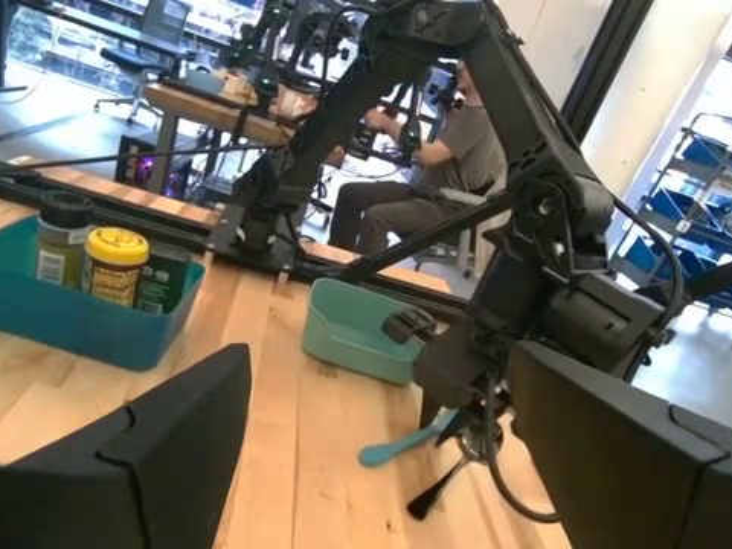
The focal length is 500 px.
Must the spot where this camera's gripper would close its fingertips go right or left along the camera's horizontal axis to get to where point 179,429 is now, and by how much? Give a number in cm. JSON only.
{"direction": "left", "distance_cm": 3.1}

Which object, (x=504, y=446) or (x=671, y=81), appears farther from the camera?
(x=671, y=81)

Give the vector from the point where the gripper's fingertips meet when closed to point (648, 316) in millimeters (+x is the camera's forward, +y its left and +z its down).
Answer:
(235, -188, 9)

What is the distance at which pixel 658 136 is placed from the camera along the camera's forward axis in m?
3.72

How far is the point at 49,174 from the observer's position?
723mm

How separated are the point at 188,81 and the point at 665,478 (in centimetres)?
217.1

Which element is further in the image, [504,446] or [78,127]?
[78,127]

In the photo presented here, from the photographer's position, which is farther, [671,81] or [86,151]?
[671,81]

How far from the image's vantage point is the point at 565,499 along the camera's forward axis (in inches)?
3.44

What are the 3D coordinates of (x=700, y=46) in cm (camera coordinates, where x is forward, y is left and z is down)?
(353.1, -232.8, -158.8)

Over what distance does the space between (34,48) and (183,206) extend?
13.461ft

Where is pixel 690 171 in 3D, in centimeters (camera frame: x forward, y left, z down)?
(393.0, -251.3, -80.0)

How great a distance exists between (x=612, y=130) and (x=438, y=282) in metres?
3.52

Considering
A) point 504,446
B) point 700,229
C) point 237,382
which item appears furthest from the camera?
point 700,229

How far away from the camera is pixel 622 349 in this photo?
34.0 centimetres

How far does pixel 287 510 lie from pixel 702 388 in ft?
12.14

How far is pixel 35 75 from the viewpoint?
3922mm

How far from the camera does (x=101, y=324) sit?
41.0cm

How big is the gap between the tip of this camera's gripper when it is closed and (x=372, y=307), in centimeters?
52.6

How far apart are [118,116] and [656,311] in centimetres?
441.6

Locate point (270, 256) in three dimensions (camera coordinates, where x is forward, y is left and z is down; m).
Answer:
(0.707, 0.138, -0.025)

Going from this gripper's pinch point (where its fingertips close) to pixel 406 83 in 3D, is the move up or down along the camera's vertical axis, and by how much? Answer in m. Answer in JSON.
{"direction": "up", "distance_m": 0.229}

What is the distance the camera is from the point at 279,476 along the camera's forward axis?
0.39 meters

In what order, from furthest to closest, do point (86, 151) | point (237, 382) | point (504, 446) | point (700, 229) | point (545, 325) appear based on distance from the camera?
point (700, 229) → point (86, 151) → point (504, 446) → point (545, 325) → point (237, 382)

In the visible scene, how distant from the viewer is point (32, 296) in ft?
1.31

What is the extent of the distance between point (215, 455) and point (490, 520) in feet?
1.35

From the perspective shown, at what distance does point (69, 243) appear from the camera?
1.474 ft
